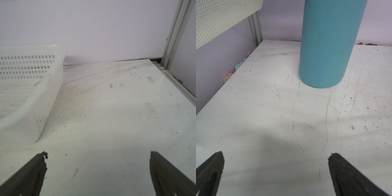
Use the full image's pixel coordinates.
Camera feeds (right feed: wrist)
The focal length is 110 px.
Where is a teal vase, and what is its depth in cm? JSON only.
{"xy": [327, 42], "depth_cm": 17.4}
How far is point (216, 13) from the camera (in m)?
0.124
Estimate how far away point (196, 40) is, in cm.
11.9
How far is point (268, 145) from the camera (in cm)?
18.1
